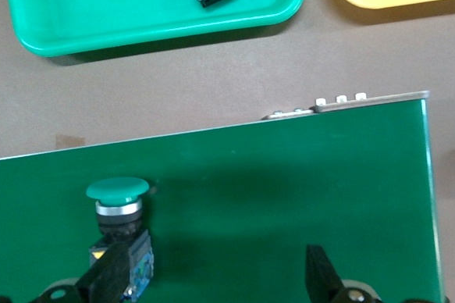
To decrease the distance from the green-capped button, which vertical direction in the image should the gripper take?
up
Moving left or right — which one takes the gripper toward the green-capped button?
left
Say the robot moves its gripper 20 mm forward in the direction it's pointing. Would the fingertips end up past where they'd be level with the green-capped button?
no
